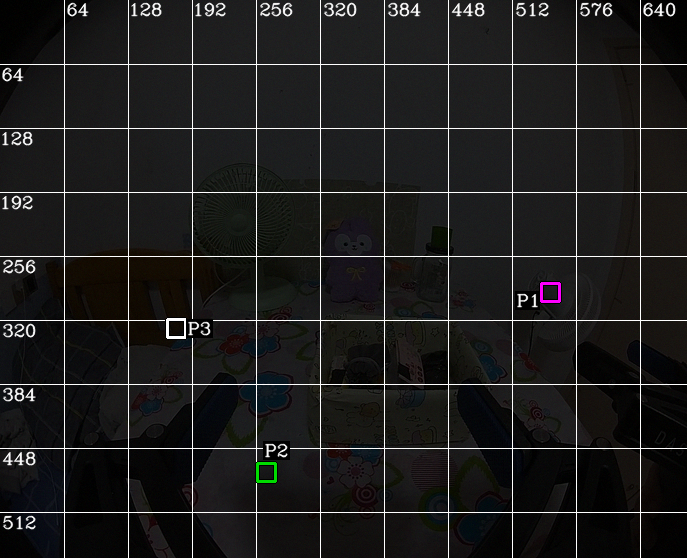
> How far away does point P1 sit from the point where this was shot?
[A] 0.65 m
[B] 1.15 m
[A]
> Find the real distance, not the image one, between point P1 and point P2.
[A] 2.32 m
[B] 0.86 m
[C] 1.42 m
[B]
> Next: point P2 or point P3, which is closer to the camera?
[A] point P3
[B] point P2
[B]
